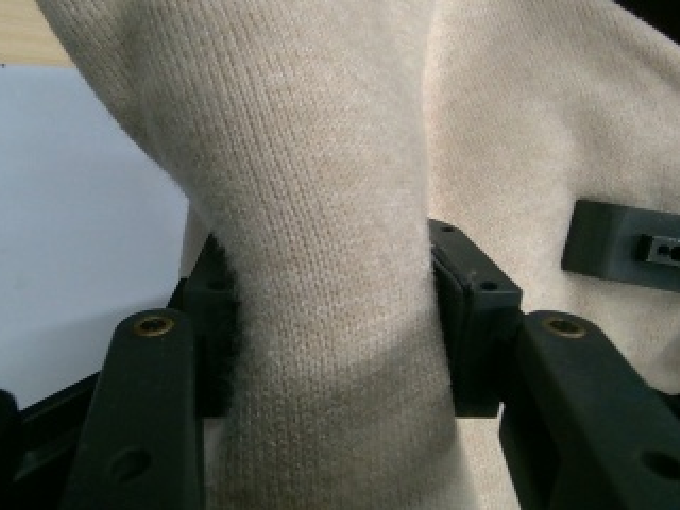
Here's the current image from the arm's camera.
The surface at (562,332) appears at a camera distance of 8cm.
The depth of the surface at (270,190) is 7cm.
The estimated depth of the surface at (324,190) from the camera is 8cm.
From the viewpoint of this photo, the surface at (290,98) is 7cm away.
The distance from the surface at (562,332) to the surface at (555,294) is 9cm.
Between the surface at (264,28) and the surface at (555,294), the more distant from the lens is the surface at (555,294).
